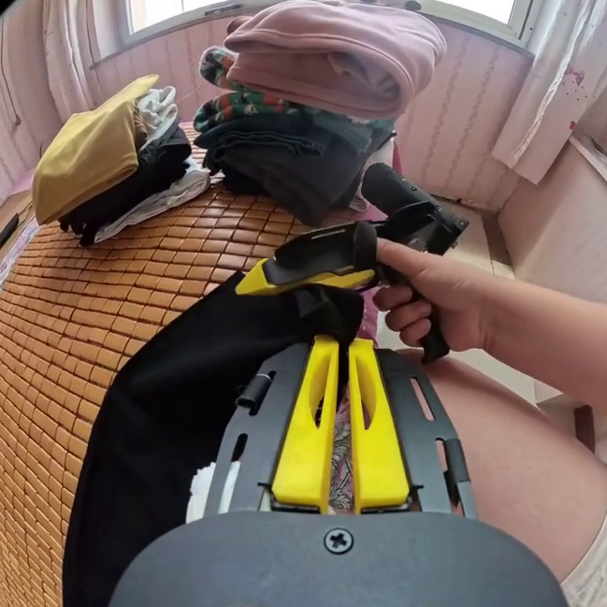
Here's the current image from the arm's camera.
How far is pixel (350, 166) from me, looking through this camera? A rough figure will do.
Around 0.44 m.
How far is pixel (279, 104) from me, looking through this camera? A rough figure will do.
Around 0.39 m.
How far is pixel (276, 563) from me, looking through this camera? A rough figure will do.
Around 0.04 m.
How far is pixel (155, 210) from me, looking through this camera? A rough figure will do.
Around 0.50 m.
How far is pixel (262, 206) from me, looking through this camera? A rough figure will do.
Around 0.49 m.
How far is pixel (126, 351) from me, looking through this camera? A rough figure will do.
Around 0.34 m.
